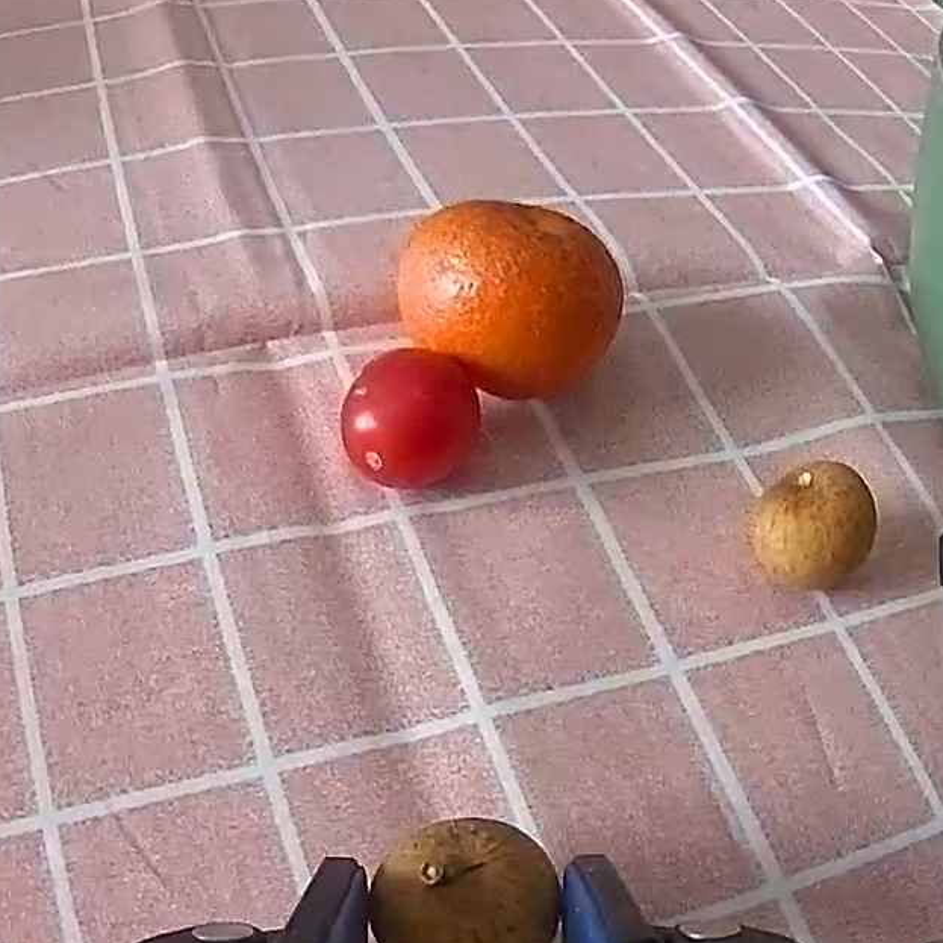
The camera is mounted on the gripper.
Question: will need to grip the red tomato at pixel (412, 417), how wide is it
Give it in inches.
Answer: 1.1 in

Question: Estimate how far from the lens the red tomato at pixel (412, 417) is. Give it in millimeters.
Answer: About 211 mm.

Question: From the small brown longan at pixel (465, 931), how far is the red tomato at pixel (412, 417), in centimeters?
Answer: ~10.3 cm

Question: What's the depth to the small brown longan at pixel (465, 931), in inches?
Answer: The camera is 5.7 in from the small brown longan at pixel (465, 931).

